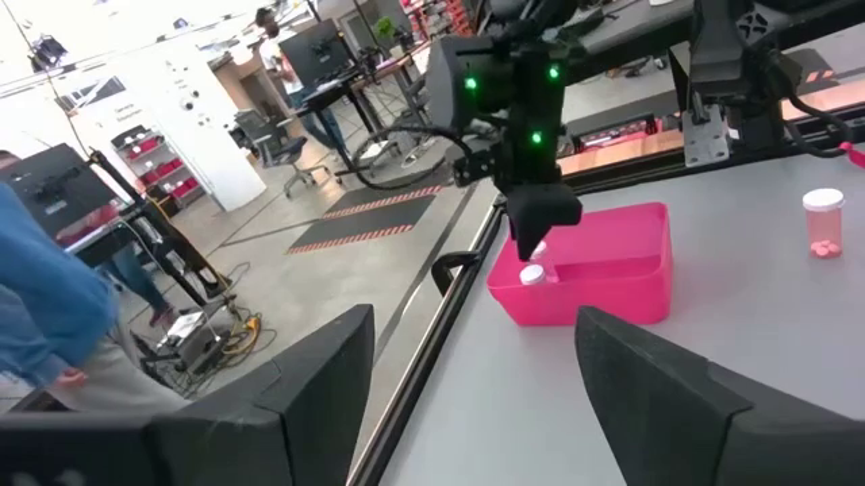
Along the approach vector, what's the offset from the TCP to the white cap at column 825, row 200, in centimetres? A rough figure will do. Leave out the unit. 27
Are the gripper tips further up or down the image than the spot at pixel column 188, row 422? up
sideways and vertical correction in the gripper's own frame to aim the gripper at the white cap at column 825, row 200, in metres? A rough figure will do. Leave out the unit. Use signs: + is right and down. 0.32, 0.03
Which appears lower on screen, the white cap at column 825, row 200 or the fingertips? the fingertips
